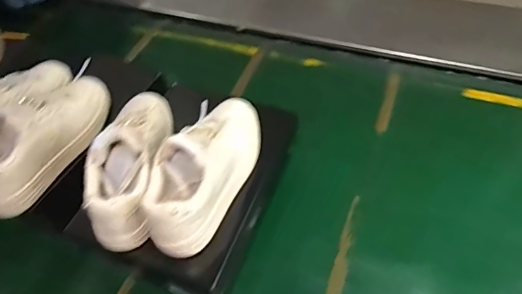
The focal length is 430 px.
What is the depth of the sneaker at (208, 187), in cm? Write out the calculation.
Edges: (243, 98), (155, 246)
Real span across the line of sight: about 23.5 cm
Span in pixels = sqrt((243 - 155)^2 + (246 - 98)^2) = 172 px
Distance = focal length * real span / span in pixels = 430 * 23.5 / 172 = 58.8 cm
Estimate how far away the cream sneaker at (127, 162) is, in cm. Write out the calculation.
Edges: (142, 92), (106, 249)
Real span across the line of sight: about 22.9 cm
Span in pixels = sqrt((142 - 106)^2 + (249 - 92)^2) = 161 px
Distance = focal length * real span / span in pixels = 430 * 22.9 / 161 = 61.2 cm
